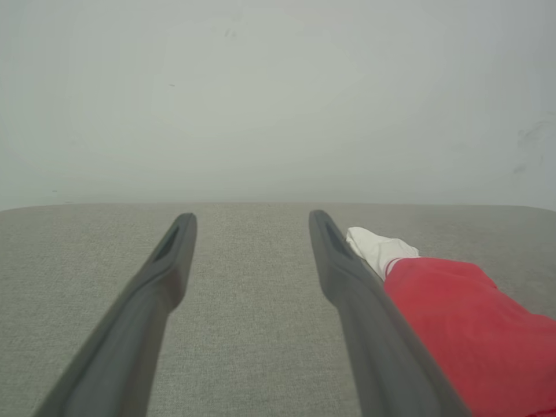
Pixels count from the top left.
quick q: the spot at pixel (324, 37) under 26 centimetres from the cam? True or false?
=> false
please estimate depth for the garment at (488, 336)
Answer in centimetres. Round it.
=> 19 centimetres
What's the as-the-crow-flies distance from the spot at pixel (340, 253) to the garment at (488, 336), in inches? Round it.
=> 7 inches
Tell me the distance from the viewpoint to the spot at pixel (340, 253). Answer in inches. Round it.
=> 3 inches
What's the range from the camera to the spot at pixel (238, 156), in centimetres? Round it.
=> 61 centimetres
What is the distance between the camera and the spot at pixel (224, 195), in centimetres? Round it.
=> 65 centimetres
